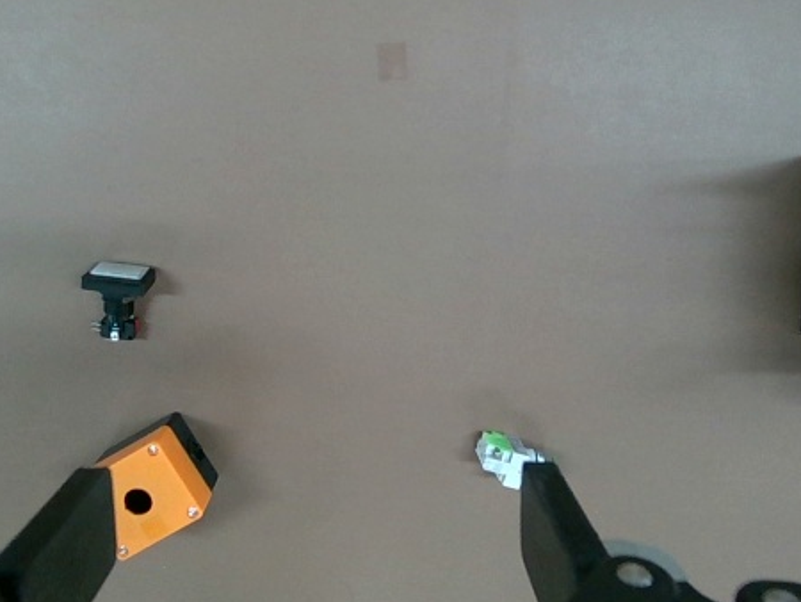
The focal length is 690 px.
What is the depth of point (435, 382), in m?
0.586
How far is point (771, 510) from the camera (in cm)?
60.1
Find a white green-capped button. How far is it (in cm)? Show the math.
Pixel: (506, 456)
Edges: (497, 478), (517, 441)
Size in the image = √((517 − 497)² + (478 − 441)²) = 42 px
True size ≈ 3.5 cm
Depth = focal length × true size ÷ size in the image = 690 × 3.5 ÷ 42 = 57.5 cm
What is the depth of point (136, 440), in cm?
55.7
